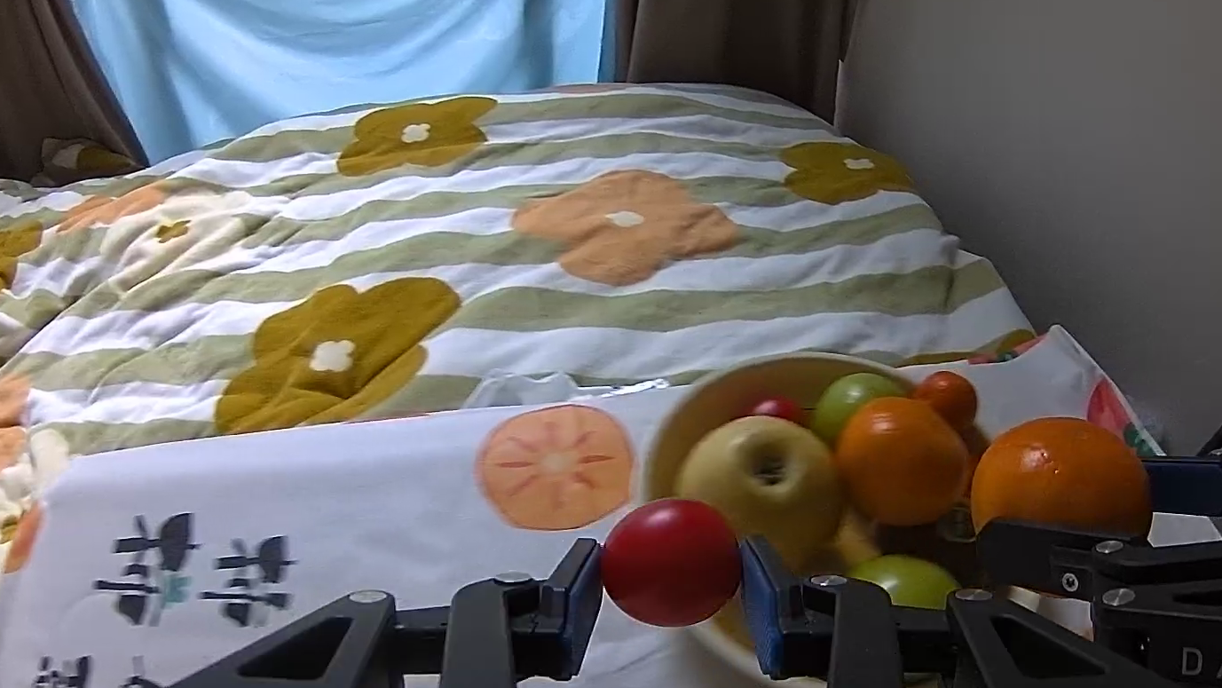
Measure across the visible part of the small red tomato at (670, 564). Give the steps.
Physical span ≈ 2.9 cm
Edge pixels: (670, 499), (670, 627)
Span in pixels = 627 - 499 = 128 px
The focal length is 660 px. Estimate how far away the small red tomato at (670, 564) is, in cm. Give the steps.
Depth = focal length × physical span / span in pixels = 660 × 2.9 / 128 = 15.0 cm
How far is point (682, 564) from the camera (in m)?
0.139
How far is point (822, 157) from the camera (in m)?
1.024
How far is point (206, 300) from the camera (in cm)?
70.2
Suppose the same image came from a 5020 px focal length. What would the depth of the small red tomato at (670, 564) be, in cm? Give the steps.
Depth = focal length × physical span / span in pixels = 5020 × 2.9 / 128 = 113.7 cm
